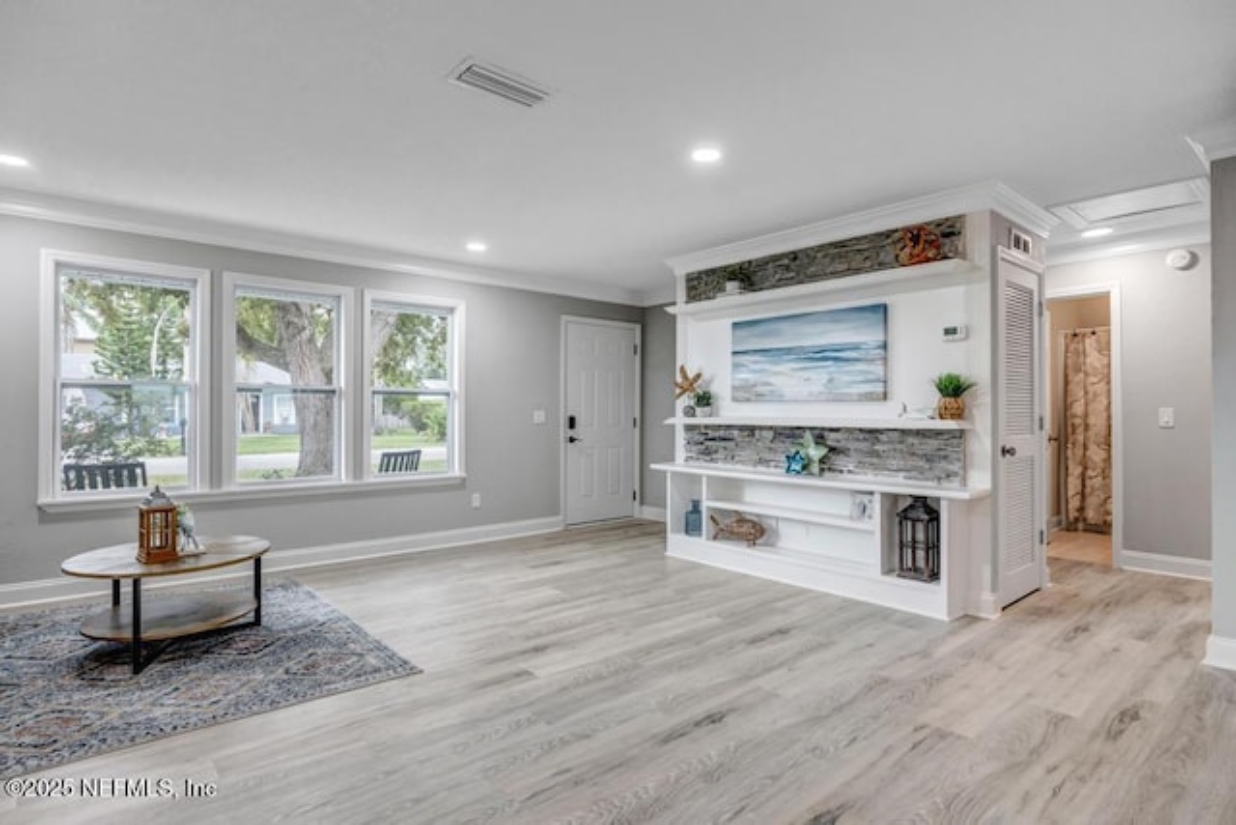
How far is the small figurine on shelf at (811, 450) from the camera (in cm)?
472.7
